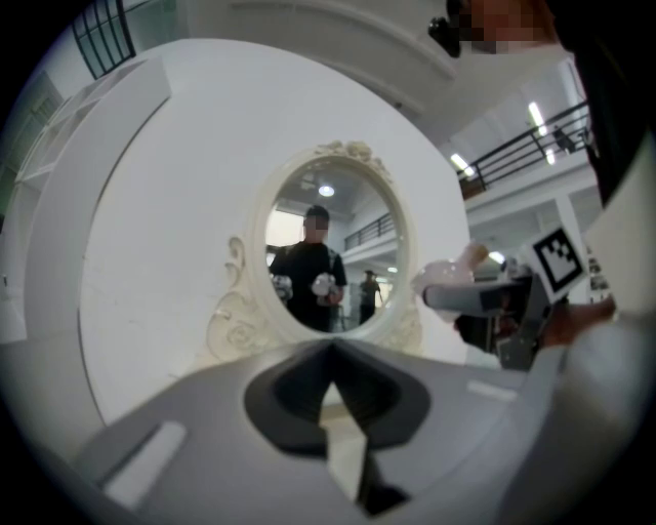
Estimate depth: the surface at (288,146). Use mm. About 422 millimetres
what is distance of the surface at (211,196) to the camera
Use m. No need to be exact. About 0.33 metres
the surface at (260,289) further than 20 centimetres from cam Yes
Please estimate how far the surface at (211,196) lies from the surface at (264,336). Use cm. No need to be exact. About 39 centimetres
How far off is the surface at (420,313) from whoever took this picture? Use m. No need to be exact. About 0.49 metres
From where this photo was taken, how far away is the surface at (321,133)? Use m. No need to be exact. About 0.47 metres
